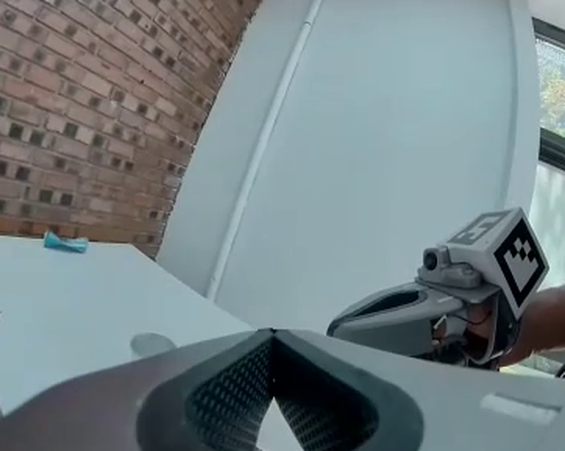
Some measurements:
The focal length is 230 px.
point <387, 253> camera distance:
746 millimeters
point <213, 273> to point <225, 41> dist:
1157 millimeters
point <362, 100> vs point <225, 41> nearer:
point <362, 100>
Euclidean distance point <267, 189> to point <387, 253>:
508 millimeters
